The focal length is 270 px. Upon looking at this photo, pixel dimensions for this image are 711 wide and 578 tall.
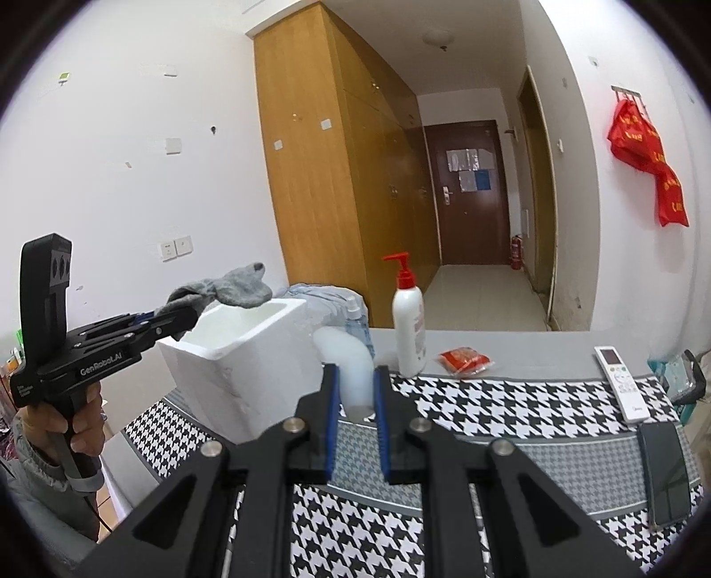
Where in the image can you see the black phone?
(664, 471)

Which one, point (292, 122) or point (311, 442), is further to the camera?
point (292, 122)

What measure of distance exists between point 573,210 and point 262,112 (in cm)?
204.0

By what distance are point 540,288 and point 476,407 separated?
2.668 metres

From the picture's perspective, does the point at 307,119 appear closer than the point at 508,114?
Yes

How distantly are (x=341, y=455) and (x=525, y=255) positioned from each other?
11.373ft

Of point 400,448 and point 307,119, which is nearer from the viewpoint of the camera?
point 400,448

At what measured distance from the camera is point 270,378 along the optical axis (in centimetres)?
31.7

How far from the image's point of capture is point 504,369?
1.298 ft

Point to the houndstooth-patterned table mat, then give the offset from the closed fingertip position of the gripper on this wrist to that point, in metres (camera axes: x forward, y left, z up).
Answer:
(511, 409), offset (0.181, -0.214, -0.111)

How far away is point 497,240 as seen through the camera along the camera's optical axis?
131.55 inches

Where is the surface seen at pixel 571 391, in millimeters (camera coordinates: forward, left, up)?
(297, -325, -134)

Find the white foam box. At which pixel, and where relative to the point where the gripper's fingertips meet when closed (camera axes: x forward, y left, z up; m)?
(242, 356), offset (0.150, 0.127, -0.023)

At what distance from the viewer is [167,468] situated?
275 mm

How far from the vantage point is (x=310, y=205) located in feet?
5.071

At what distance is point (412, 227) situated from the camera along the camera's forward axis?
2465mm

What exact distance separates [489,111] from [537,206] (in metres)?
1.745

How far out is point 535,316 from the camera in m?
1.966

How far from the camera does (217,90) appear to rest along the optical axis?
3.581 ft

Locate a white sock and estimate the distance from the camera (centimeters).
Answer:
(349,362), 12.0 centimeters

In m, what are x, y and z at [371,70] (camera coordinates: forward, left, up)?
(1.615, -0.128, 1.885)
